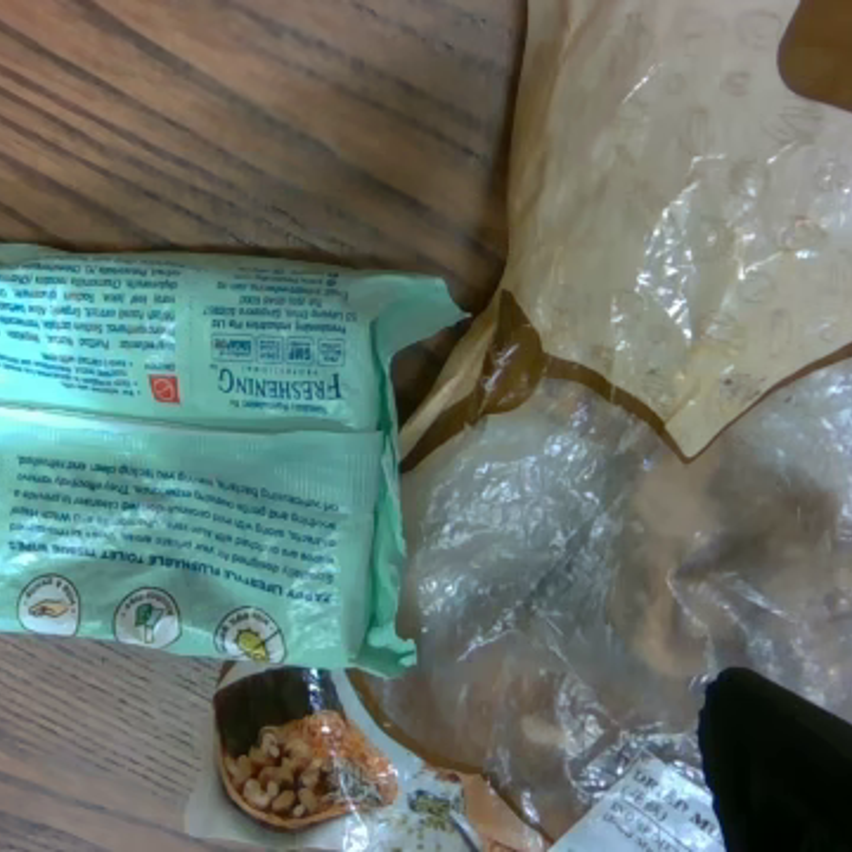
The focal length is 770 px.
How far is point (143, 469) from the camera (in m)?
0.133
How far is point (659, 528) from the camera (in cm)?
12.1
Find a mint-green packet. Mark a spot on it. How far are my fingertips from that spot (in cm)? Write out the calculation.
Where the fingertips would meet: at (332, 704), depth ≈ 9.5 cm
Mint-green packet: at (107, 417), depth ≈ 13.3 cm
Ahead = object depth - fingertip depth = 13.3 - 9.5 = 3.8 cm
Right of the fingertips ≈ -3.9 cm
Down from the fingertips ≈ -3.6 cm
Total distance = √(ahead² + right² + down²) = √(3.8² + (-3.9)² + (-3.6)²) = 6.5 cm
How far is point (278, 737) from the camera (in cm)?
16.2
